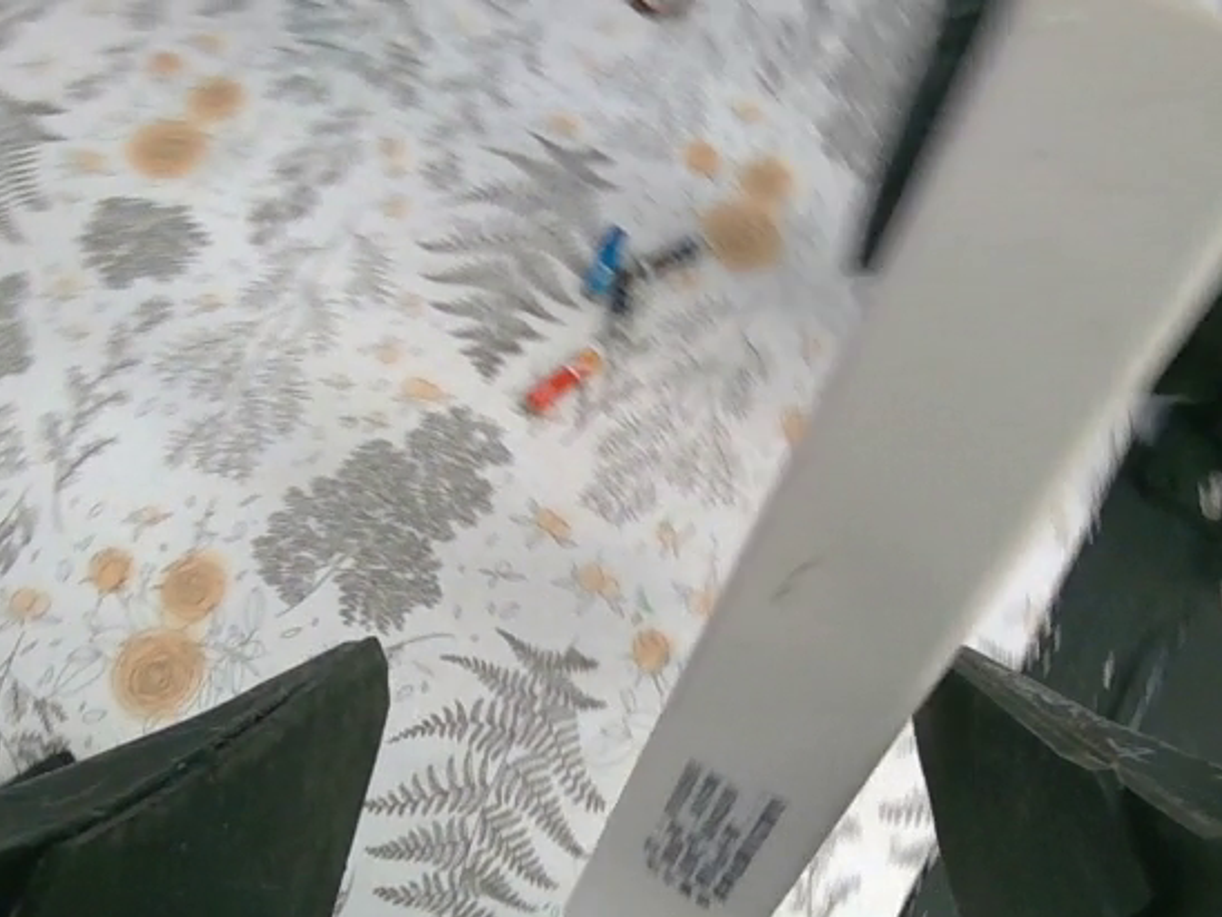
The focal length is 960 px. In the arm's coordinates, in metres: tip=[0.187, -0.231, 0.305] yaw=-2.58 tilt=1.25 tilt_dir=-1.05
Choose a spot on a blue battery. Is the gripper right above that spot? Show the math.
Blue battery: at (607, 257)
Where the gripper would land: (583, 832)
Offset right in the image ~ 0.004 m
Offset up in the image ~ 0.293 m
Image right, in the arm's axes = (cos(yaw), sin(yaw)) = (cos(-2.58), sin(-2.58)) = (-0.846, -0.533)
Image up, in the arm's axes = (-sin(yaw), cos(yaw)) = (0.533, -0.846)
Move = offset right * image right + offset up * image up = 0.004 * (-0.846, -0.533) + 0.293 * (0.533, -0.846) = (0.153, -0.250) m
Goal = tip + move = (0.187, -0.231) + (0.153, -0.250) = (0.340, -0.481) m
Length of the move = sqrt(0.153**2 + (-0.250)**2) = 0.293 m
Lined up (within 0.02 m)? 0.293 >= 0.02, so no
